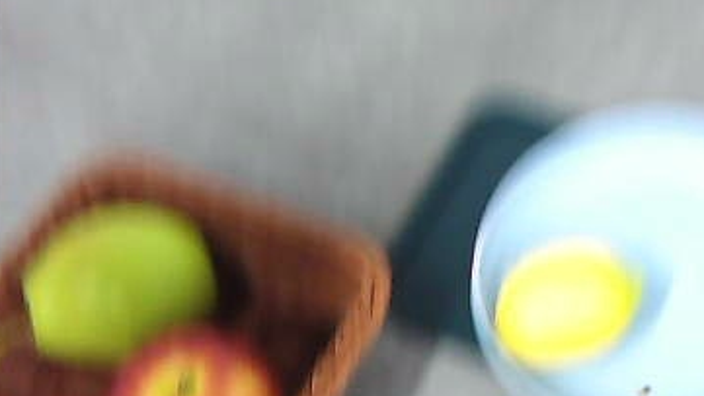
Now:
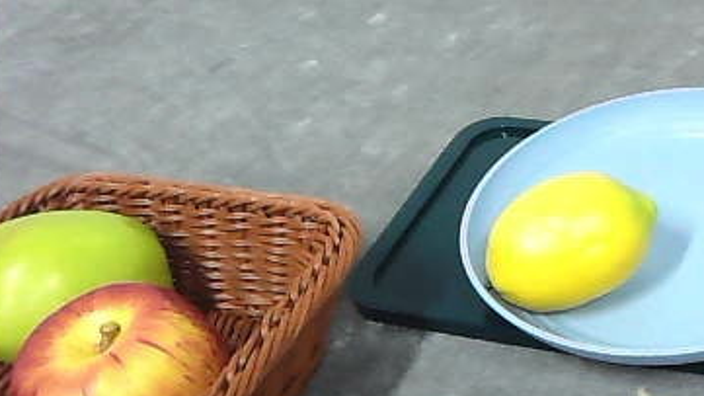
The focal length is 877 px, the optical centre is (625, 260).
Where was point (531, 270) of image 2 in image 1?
[533, 333]
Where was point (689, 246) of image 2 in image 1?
[666, 298]
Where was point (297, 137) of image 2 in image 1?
[309, 85]
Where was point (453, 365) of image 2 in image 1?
[459, 387]
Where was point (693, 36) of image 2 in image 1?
[698, 15]
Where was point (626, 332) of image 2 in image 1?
[608, 380]
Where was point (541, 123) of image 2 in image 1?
[547, 122]
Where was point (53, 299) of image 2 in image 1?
[124, 329]
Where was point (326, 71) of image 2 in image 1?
out of view
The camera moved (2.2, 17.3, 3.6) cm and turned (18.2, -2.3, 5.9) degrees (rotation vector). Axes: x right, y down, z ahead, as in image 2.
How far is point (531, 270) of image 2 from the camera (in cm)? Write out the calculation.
Match in image 1: (533, 333)
Lens distortion: small
Without the rotation = (533, 333) rotated by (-18.2, 2.3, -5.9) degrees = (586, 639)
Shift in y = 639 - 270 = 369 px
Pixels from centre = 639 - 260 = 379 px
Depth = (focal length * move down - pixels from centre * move ahead) / shift = (877 * 17.3 - 379 * 3.6) / 369 = (15172.1 - 1364.4) / 369 = 13807.7 / 369 = 37.4 cm
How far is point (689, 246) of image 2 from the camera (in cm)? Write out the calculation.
Match in image 1: (666, 298)
Lens distortion: small
Without the rotation = (666, 298) rotated by (-18.2, 2.3, -5.9) degrees = (725, 584)
Shift in y = 584 - 246 = 338 px
Pixels from centre = 584 - 260 = 324 px
Depth = (focal length * move down - pixels from centre * move ahead) / shift = (877 * 17.3 - 324 * 3.6) / 338 = (15172.1 - 1166.4) / 338 = 14005.7 / 338 = 41.4 cm
